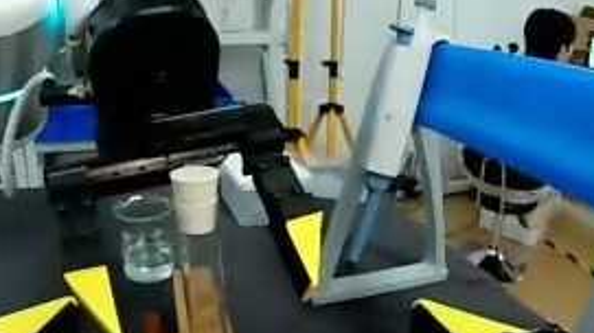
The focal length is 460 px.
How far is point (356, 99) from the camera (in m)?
2.649
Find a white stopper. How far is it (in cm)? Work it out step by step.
Position in the image: (191, 180)
Opposite edges: (195, 167), (195, 233)
Apparent size = 233 - 167 = 66 px
Physical size ≈ 2.9 cm
Distance = focal length × physical size / apparent size = 460 × 2.9 / 66 = 20.2 cm
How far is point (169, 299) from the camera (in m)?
0.464
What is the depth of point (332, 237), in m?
0.446
